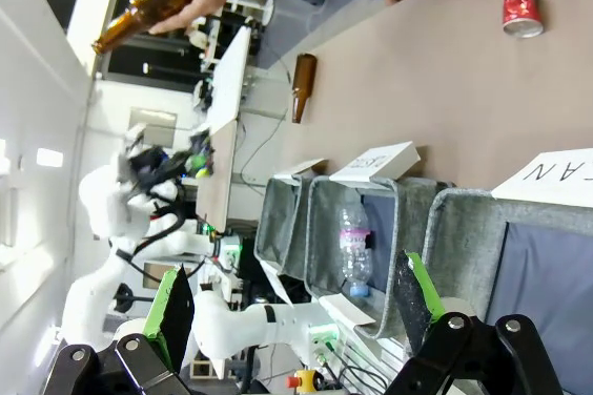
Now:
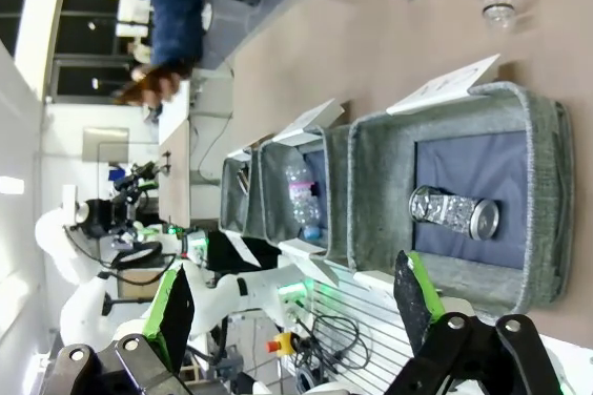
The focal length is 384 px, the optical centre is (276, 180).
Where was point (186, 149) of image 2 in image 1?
[231, 150]
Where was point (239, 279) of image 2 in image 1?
[267, 307]
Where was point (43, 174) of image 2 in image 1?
[85, 150]
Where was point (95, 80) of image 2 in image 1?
[145, 65]
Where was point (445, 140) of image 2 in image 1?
[544, 229]
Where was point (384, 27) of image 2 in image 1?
[483, 66]
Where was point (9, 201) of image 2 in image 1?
[46, 173]
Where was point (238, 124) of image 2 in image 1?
[289, 138]
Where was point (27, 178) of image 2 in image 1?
[68, 151]
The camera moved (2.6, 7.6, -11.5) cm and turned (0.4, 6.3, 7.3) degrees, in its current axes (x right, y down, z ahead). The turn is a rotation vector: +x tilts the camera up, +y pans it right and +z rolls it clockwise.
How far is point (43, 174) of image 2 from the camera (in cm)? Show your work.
Match in image 1: (85, 150)
Lens distortion: too large to triangulate
Depth by eye ~ 517.7 cm
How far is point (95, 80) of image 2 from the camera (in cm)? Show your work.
Match in image 1: (145, 65)
Lens distortion: too large to triangulate
Depth by eye ~ 543.0 cm
